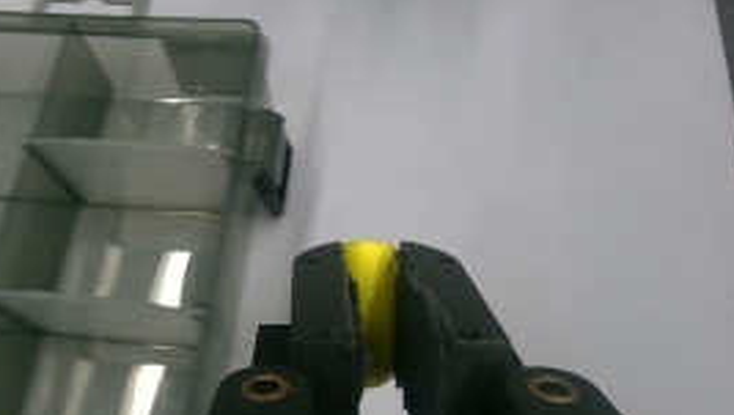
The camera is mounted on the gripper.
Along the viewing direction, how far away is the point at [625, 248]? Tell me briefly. Approximately 20.8 cm.
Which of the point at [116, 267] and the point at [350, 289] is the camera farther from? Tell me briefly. Farther: the point at [116, 267]
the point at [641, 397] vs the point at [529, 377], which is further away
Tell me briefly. The point at [641, 397].
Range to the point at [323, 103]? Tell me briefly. Around 23.3 cm.
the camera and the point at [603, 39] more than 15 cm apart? yep
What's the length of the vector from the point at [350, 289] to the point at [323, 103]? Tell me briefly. About 15.3 cm.
